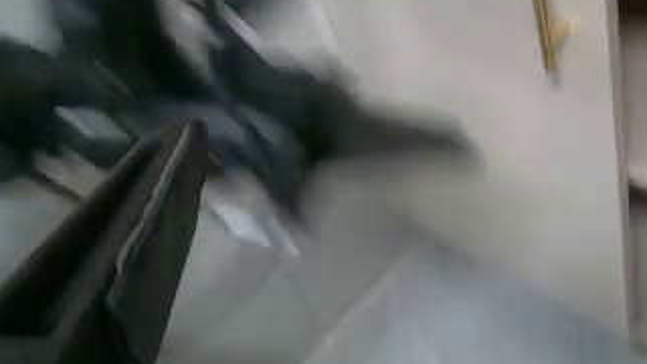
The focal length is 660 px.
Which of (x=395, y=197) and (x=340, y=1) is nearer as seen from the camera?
(x=340, y=1)

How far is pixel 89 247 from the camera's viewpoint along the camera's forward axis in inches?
3.94

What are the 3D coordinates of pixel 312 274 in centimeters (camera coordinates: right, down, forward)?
(-1.3, 14.0, 103.5)

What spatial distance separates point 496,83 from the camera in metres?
0.64

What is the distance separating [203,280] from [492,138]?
1.435ft

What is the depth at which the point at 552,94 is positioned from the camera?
58.4 cm

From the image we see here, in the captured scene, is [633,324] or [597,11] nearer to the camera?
[597,11]

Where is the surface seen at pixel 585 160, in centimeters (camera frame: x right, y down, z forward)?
(25.4, -2.1, 61.7)

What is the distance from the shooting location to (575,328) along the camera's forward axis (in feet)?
3.15

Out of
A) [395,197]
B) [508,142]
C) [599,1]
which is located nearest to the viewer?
[599,1]

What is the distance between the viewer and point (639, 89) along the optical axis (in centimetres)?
67.5

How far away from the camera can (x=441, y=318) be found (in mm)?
1063

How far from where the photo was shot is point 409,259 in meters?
1.16

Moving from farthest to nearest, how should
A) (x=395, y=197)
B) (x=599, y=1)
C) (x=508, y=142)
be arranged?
(x=395, y=197) → (x=508, y=142) → (x=599, y=1)

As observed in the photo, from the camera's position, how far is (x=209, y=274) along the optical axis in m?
0.92

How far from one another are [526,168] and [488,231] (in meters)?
0.21

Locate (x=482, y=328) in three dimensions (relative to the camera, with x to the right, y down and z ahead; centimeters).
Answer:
(24.9, 22.9, 102.2)

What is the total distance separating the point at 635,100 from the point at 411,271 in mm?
557

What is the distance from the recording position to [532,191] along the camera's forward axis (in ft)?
2.42

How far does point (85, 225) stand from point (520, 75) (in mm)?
556

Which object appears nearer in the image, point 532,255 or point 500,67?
point 500,67

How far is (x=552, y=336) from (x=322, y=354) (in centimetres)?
37.6

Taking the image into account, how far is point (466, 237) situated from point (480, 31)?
17.83 inches
